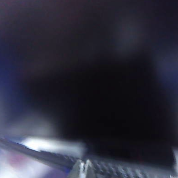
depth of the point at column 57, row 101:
0.388 m
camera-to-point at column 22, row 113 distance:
0.471 m
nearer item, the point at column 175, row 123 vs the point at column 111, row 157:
the point at column 175, row 123
